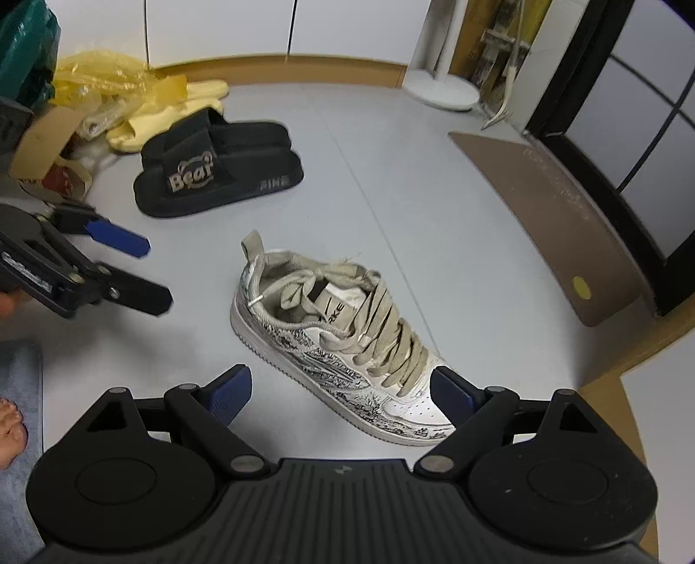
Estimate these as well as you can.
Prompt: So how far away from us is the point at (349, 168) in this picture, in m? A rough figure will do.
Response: Estimated at 0.55 m.

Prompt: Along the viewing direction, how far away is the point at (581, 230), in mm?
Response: Looks like 632 mm.

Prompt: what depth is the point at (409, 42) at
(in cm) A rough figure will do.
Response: That's 68 cm.

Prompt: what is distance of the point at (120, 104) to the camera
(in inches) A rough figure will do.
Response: Roughly 15 in.

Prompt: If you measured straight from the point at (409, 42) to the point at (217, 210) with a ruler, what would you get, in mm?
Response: Estimated: 721 mm.

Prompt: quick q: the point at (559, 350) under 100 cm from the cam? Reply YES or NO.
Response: YES

